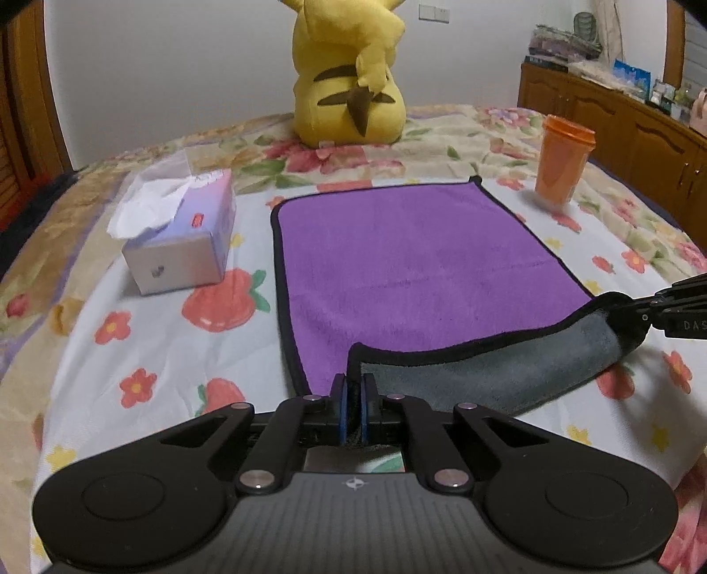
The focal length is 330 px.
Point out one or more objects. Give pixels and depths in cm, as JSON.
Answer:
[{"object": "tissue box", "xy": [181, 234], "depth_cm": 24.7}, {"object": "towel", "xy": [397, 265], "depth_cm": 29.9}, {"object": "yellow plush toy", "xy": [349, 75], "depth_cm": 51.7}]

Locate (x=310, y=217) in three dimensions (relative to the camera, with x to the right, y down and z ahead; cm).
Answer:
(-5.4, -10.0, 36.2)

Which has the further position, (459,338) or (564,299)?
(564,299)

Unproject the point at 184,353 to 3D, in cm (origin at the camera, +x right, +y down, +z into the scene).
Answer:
(-13.4, 3.6, 22.7)

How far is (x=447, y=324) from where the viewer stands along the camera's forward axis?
9.78 inches

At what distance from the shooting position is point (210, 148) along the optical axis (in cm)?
66.0

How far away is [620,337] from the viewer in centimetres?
20.9

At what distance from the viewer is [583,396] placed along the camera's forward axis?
19.9 cm

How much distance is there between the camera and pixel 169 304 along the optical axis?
0.265 m

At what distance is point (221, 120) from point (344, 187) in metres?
1.330

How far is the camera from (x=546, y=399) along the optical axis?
0.201 m

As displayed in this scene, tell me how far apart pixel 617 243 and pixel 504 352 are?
0.337 m

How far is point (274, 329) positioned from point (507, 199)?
1.239 feet

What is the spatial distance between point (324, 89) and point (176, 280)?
485 millimetres

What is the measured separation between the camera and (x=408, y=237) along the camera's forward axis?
0.332 meters

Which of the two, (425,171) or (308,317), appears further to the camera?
(425,171)

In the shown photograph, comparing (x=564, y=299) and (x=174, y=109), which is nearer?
(x=564, y=299)

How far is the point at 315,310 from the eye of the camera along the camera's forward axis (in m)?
0.256
